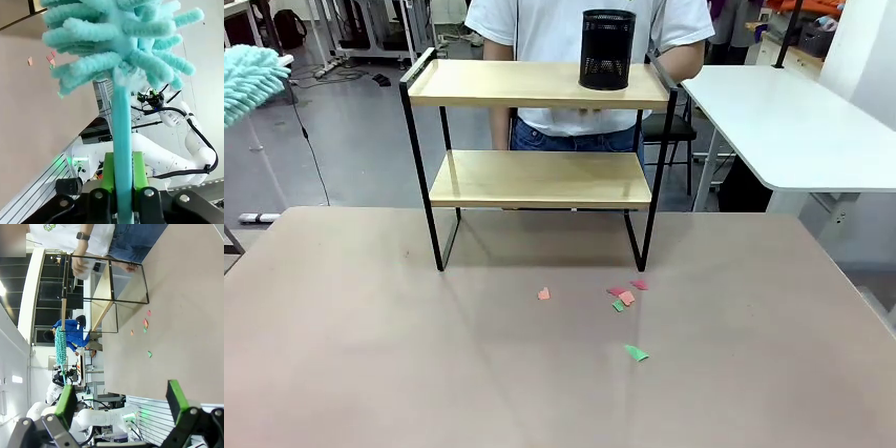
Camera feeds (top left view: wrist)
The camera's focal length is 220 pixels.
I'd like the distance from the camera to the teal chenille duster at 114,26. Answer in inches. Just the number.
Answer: 4.0
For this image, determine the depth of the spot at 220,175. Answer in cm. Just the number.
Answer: 390.4
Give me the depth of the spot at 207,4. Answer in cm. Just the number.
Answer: 315.8
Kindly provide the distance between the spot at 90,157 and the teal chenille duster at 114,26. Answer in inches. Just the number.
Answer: 40.4
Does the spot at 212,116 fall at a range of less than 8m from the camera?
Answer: yes
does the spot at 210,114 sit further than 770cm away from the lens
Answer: no
